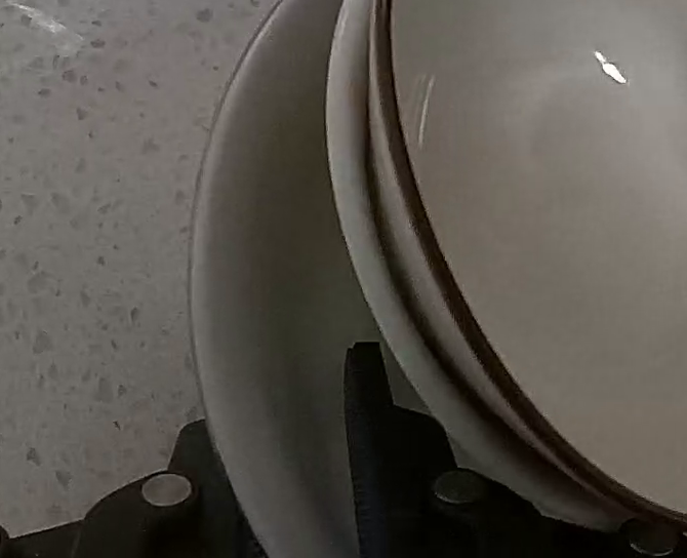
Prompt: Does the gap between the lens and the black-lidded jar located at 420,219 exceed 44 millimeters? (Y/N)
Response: Not in view

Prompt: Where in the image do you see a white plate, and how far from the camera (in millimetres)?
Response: 270,204, 94 millimeters

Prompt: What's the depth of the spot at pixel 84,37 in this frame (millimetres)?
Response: 114 millimeters

